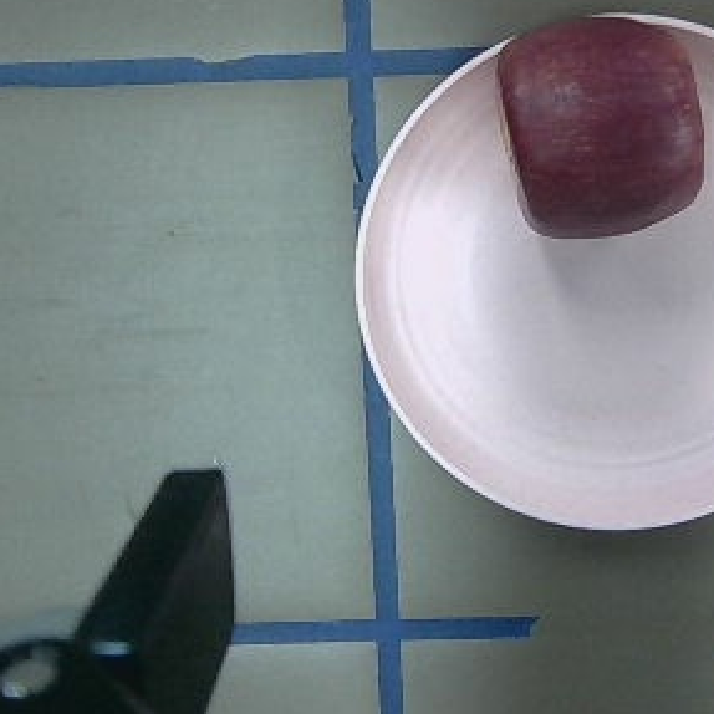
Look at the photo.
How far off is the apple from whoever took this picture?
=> 373 millimeters from the camera.
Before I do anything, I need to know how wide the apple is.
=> 63 millimeters, roughly.
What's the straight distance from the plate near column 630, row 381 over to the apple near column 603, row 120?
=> I'd say 135 millimeters.
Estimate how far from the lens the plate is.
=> The plate sits about 466 millimeters away.
